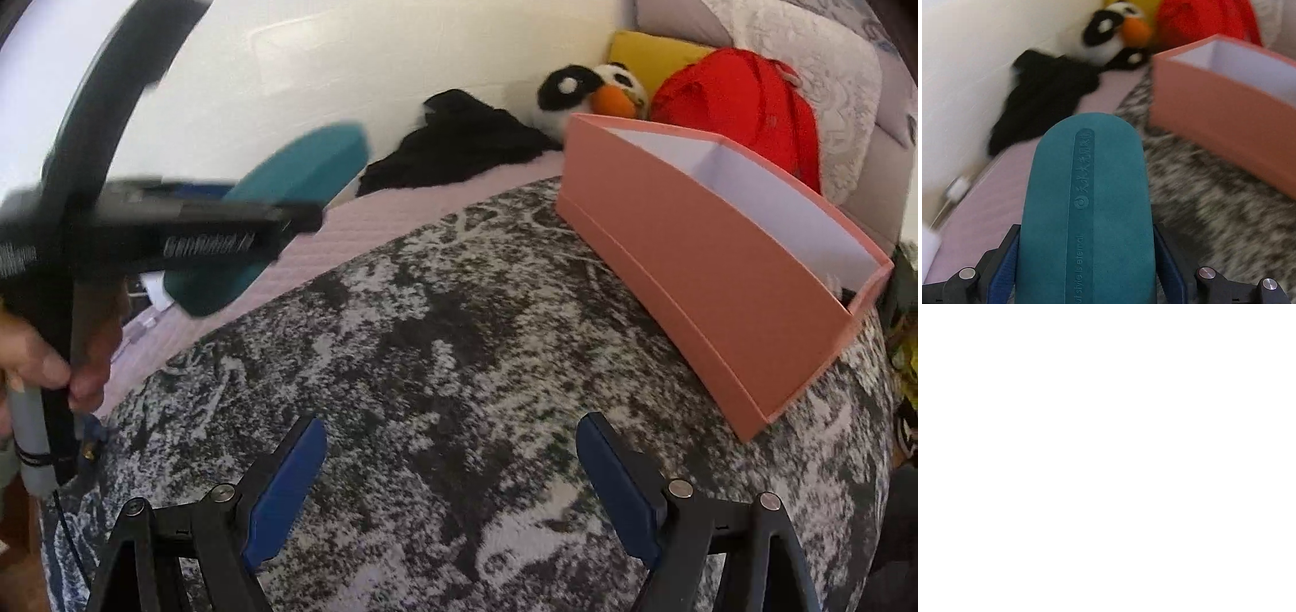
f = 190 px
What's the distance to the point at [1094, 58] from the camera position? 569 millimeters
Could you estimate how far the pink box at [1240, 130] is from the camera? 251 millimeters
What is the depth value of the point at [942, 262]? 169 millimeters
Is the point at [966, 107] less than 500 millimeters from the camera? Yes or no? Yes
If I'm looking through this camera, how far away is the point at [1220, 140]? 284 millimeters
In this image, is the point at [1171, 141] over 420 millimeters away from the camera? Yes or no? No
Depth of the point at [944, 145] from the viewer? 280 millimeters
